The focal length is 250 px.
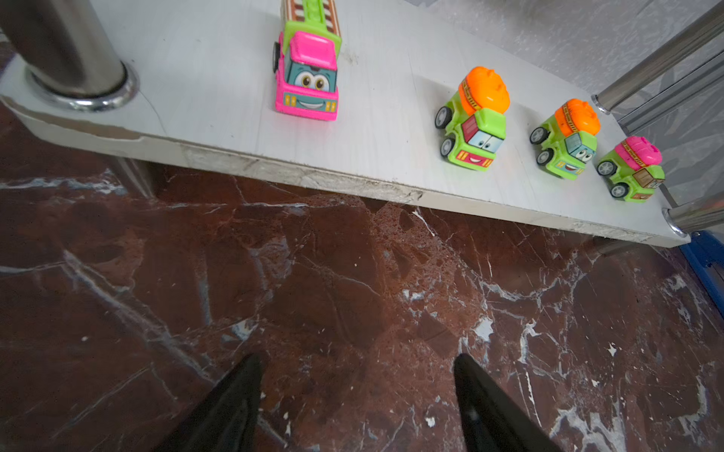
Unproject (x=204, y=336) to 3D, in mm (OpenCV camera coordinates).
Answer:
(-81, 54, 132)

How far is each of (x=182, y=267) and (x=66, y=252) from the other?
0.163 feet

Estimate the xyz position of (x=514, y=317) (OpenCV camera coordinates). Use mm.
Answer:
(130, 73, 215)

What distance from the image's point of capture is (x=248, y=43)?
5.38 inches

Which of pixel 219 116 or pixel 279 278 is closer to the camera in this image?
pixel 219 116

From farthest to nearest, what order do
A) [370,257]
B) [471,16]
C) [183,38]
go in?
[471,16] > [370,257] > [183,38]

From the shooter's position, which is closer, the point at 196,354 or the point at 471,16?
the point at 196,354

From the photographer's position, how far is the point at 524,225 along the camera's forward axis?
273mm

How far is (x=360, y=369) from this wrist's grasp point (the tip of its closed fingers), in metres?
0.067

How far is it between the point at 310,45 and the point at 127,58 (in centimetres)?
7.7

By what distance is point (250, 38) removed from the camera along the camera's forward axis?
13.9cm

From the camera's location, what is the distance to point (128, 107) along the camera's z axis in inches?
3.86

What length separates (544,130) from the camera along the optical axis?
0.205 metres

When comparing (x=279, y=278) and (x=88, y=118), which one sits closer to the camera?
(x=88, y=118)

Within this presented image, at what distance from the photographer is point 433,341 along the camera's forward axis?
0.178 metres

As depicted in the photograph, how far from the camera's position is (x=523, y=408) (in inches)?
7.23

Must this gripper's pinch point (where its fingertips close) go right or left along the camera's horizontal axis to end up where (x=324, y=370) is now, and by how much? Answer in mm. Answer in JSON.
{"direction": "left", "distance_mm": 20}

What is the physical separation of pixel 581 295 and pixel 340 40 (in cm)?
31.5

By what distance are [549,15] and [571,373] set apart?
47.2 centimetres

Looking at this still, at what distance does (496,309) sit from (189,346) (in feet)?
0.707

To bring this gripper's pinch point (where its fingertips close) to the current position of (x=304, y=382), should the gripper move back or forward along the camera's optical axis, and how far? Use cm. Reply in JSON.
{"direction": "forward", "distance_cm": 4.6}

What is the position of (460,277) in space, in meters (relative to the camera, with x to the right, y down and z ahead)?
(0.083, 0.041, 0.211)

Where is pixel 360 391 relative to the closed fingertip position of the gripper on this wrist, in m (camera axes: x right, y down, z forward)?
(0.001, 0.040, 0.054)

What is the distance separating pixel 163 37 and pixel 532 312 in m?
0.308

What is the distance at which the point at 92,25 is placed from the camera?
0.272ft

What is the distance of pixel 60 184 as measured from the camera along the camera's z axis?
13.5cm

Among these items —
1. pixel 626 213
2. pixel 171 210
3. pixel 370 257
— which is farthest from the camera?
pixel 626 213
